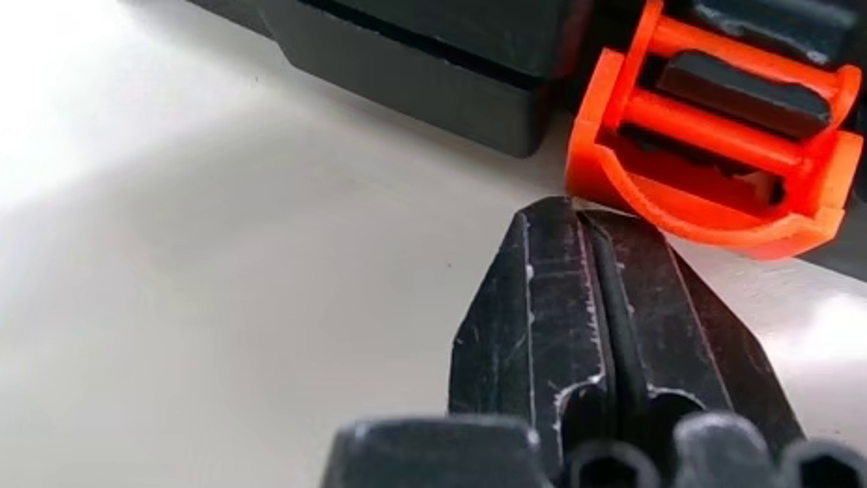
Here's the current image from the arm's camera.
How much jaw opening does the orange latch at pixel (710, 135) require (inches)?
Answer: 1.1 in.
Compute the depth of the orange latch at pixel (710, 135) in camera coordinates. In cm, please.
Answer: 7.6 cm.
